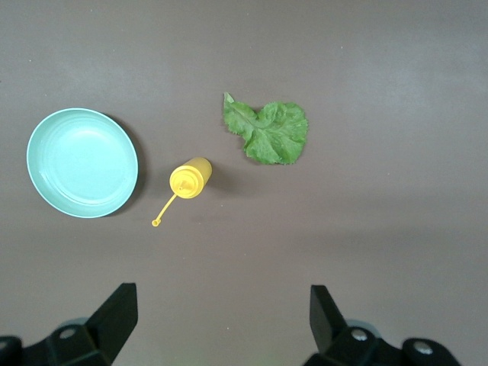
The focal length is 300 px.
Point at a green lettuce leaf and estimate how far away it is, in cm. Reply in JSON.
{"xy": [273, 133], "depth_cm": 53.0}
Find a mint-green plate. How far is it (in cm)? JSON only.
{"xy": [81, 158], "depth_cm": 54.3}
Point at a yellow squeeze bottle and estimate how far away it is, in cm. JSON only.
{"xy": [188, 179], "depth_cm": 40.1}
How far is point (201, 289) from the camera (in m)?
0.603
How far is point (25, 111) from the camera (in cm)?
53.2
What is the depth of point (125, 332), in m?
0.135
